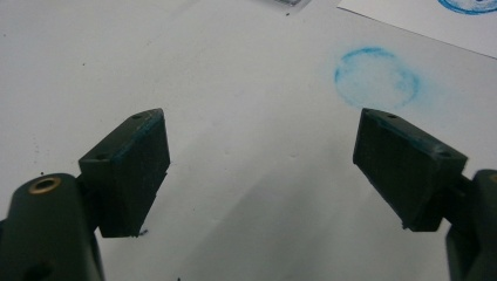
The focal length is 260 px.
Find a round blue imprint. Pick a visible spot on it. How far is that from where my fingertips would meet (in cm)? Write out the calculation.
Where the fingertips would meet: at (259, 129), depth: about 10.8 cm
Round blue imprint: at (376, 84), depth: about 14.8 cm
Forward = object depth - fingertip depth = 14.8 - 10.8 = 4.0 cm
Right of the fingertips: about 7.0 cm
Down from the fingertips: about -2.8 cm
Total distance = sqrt(forward^2 + right^2 + down^2) = sqrt(4.0^2 + 7.0^2 + (-2.8)^2) = 8.5 cm
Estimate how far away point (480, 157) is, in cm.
11.9
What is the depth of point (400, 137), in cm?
7.8
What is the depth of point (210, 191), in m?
0.13
